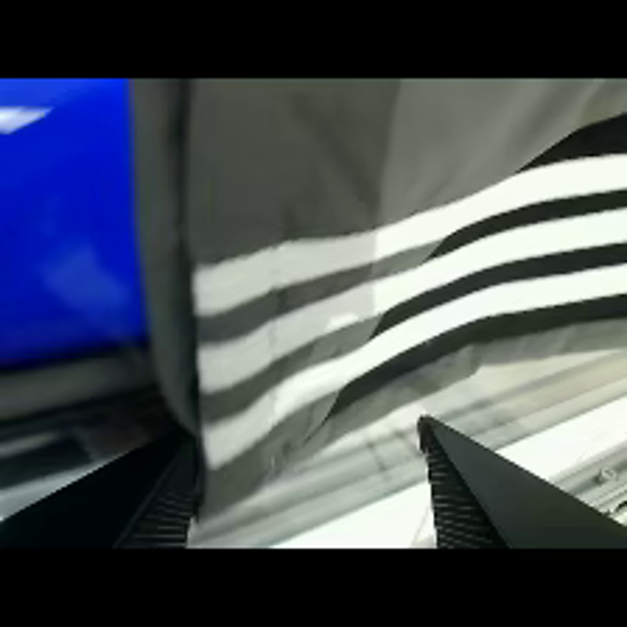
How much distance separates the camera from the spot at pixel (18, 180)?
12.3 cm
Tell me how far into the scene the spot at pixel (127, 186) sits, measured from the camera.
13.5 cm
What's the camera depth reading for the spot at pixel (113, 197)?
13.4 cm
